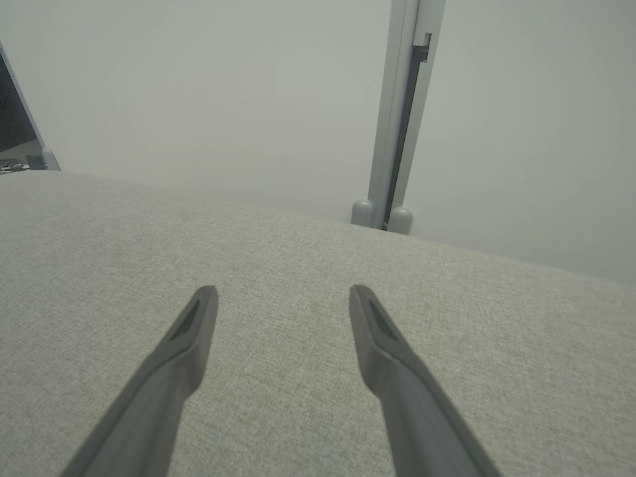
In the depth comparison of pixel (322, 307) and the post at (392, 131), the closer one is pixel (322, 307).
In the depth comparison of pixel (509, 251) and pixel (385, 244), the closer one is pixel (385, 244).
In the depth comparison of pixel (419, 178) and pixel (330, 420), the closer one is pixel (330, 420).
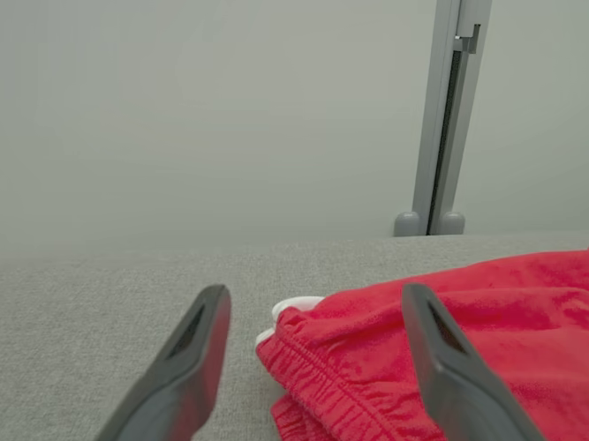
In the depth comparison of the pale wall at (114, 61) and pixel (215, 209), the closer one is the pale wall at (114, 61).
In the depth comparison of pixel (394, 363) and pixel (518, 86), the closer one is pixel (394, 363).
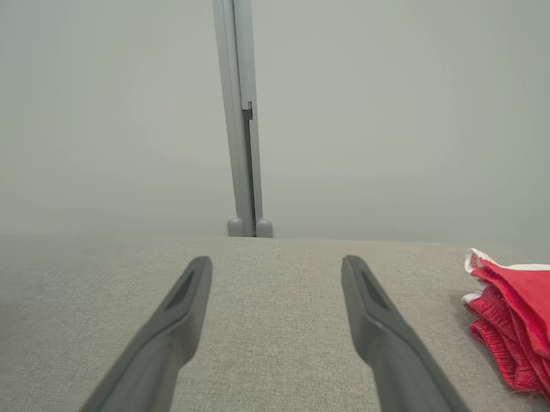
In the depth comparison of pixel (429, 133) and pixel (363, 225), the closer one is pixel (429, 133).
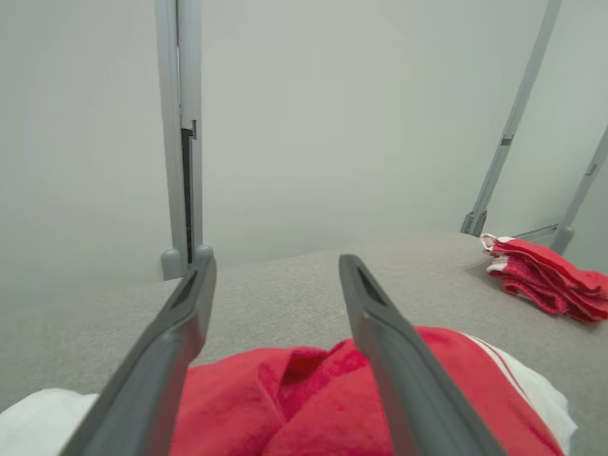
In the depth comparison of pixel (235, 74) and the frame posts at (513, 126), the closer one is pixel (235, 74).
